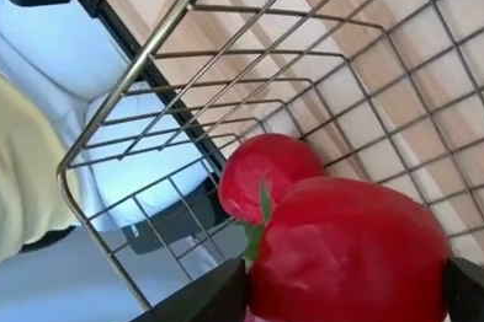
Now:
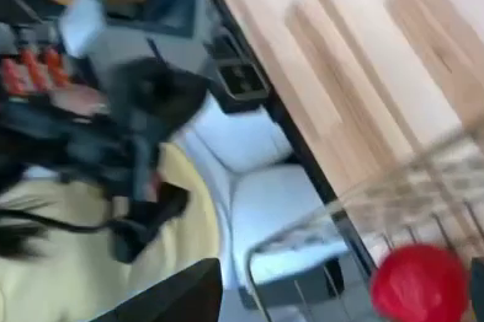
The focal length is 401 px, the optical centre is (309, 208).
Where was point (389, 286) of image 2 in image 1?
[235, 183]
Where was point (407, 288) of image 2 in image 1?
[254, 182]
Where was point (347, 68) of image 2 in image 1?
out of view
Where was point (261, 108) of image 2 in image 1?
out of view
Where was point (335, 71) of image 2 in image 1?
out of view
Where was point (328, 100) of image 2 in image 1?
out of view
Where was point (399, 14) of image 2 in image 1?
out of view
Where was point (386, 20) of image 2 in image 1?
out of view
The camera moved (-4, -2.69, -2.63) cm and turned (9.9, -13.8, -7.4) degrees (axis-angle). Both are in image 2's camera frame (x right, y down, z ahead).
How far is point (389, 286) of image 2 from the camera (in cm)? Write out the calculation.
Same point in image 1: (235, 183)
Lens distortion: small
Corrected for the turn = (235, 183) rotated by (-9.9, 13.8, 7.4) degrees = (332, 249)
Parallax in x = 332 - 389 = -57 px
Pixels from centre = 332 - 309 = 23 px
Depth = (focal length × move right - pixels from centre × move ahead) / parallax = (401 × (-4) - 23 × (-2.63)) / (-57) = (-1604 - (-60.49)) / (-57) = -1543.51 / (-57) = 27.1 cm
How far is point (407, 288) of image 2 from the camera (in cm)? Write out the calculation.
Same point in image 1: (254, 182)
Lens distortion: small
Corrected for the turn = (254, 182) rotated by (-9.9, 13.8, 7.4) degrees = (350, 251)
Parallax in x = 350 - 407 = -57 px
Pixels from centre = 350 - 309 = 41 px
Depth = (focal length × move right - pixels from centre × move ahead) / parallax = (401 × (-4) - 41 × (-2.63)) / (-57) = (-1604 - (-107.83)) / (-57) = -1496.17 / (-57) = 26.2 cm
